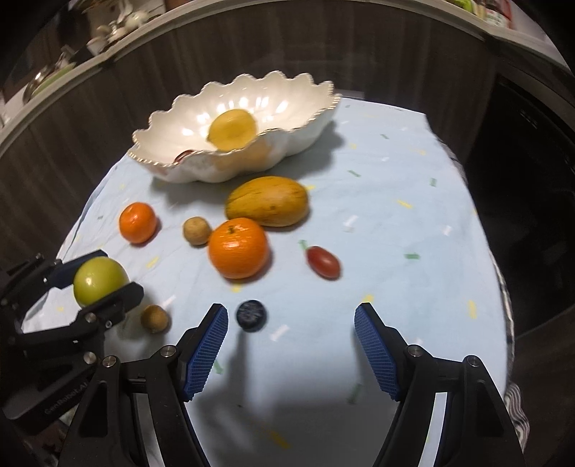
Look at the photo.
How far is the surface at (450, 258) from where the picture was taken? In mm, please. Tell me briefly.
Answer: Relative to the camera, the surface at (450, 258) sits at a depth of 156 millimeters.
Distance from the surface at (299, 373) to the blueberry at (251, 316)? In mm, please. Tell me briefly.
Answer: Between the blueberry at (251, 316) and the surface at (299, 373), the distance is 50 millimeters.
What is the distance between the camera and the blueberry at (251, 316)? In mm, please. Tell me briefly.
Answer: In this image, the depth of the blueberry at (251, 316) is roughly 140 millimeters.
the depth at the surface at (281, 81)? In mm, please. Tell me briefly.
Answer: From the viewpoint of this photo, the surface at (281, 81) is 299 millimeters away.
